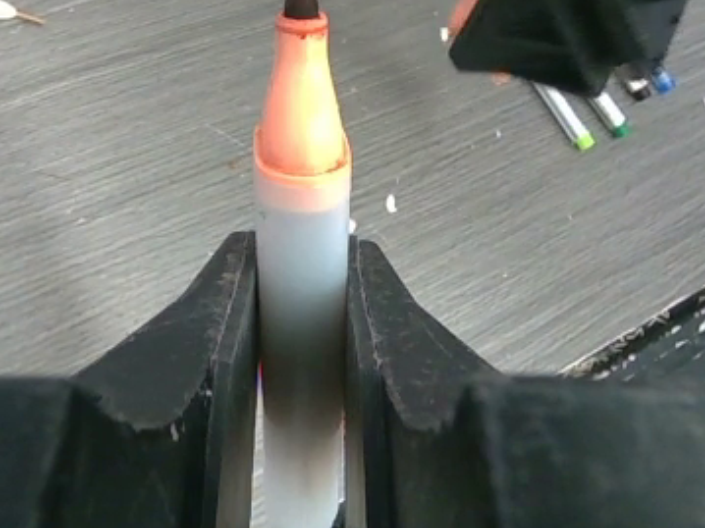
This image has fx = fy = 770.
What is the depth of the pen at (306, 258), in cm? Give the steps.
True span ≈ 1.3 cm
Edge pixels: (258, 258), (346, 258)
Span in the image = 346 - 258 = 88 px
Distance from the camera = focal length * true span / span in the image = 770 * 1.3 / 88 = 11.4 cm
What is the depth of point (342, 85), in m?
0.400
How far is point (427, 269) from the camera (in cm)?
38.9
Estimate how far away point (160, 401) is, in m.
0.072
